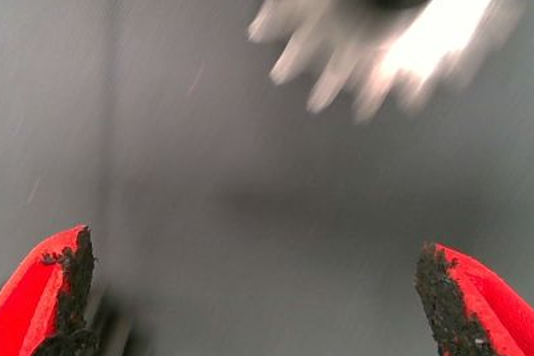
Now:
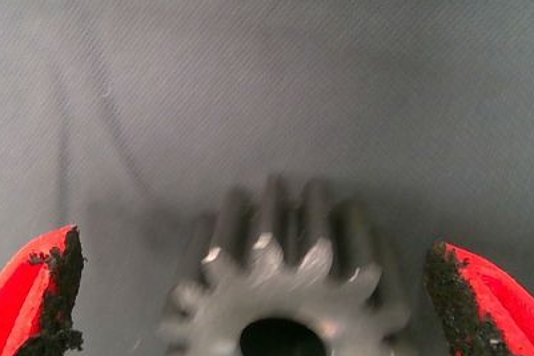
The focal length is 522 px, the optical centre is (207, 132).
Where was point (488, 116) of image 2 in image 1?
out of view
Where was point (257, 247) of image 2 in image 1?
out of view
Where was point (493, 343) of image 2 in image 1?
on the gripper
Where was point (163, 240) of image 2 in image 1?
out of view
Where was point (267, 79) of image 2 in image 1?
out of view
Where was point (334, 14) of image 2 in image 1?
out of view
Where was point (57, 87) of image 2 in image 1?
out of view
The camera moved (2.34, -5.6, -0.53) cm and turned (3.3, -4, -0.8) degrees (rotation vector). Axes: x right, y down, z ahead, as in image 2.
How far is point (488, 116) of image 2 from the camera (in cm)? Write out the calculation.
Same point in image 1: out of view, so can't triangulate
Depth by eye ≈ 9.4 cm
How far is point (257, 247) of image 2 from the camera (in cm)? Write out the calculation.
Same point in image 1: out of view, so can't triangulate
Depth by eye ≈ 8.1 cm
